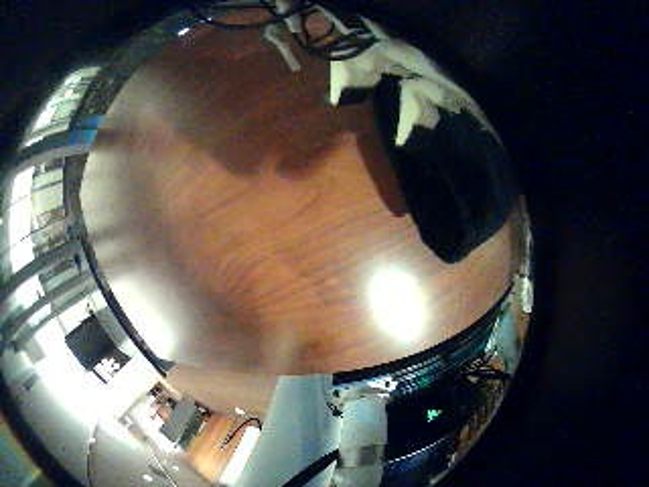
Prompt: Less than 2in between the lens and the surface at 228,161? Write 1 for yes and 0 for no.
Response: 0

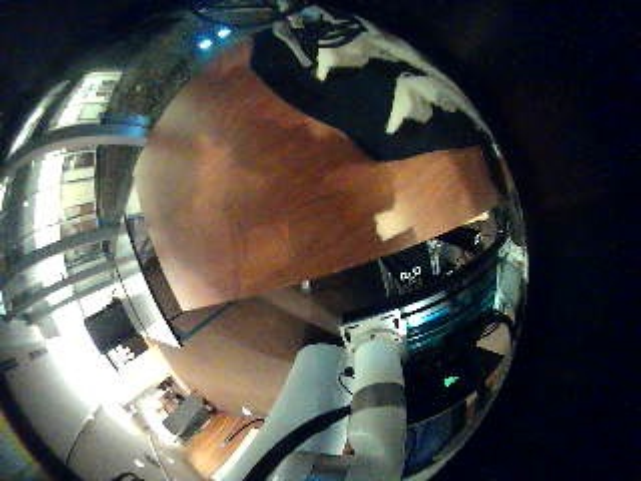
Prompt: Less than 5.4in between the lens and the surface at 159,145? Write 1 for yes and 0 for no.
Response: 0

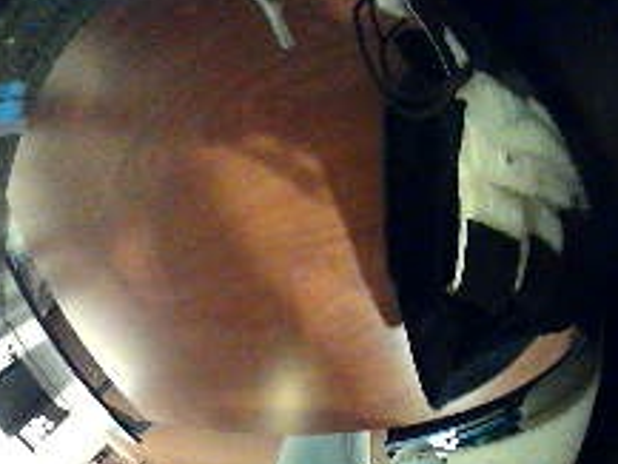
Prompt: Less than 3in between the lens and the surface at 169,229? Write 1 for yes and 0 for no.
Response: 0

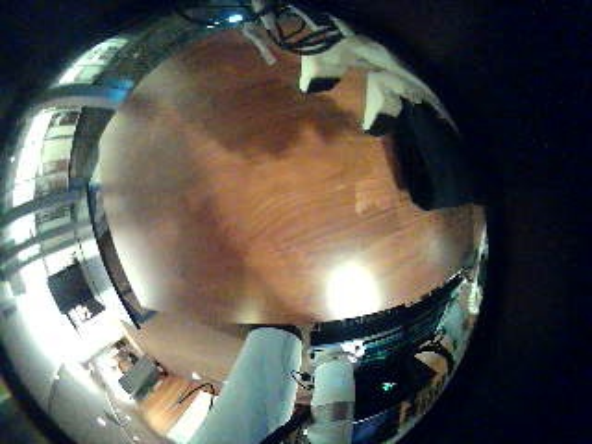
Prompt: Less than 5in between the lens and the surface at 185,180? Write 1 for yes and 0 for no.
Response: 0

